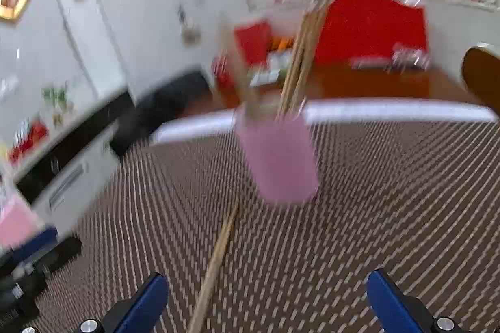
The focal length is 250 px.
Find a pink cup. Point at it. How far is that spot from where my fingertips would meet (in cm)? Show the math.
Where the fingertips would meet: pixel (269, 271), depth ≈ 12.9 cm
Pink cup: pixel (278, 148), depth ≈ 25.2 cm
Ahead = object depth − fingertip depth = 25.2 − 12.9 = 12.3 cm
Right of the fingertips ≈ 1.1 cm
Down from the fingertips ≈ -9.1 cm
Straight-line distance = √(ahead² + right² + down²) = √(12.3² + 1.1² + (-9.1)²) = 15.3 cm
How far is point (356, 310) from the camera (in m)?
0.188
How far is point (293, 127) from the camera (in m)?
0.241
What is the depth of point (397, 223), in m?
0.237
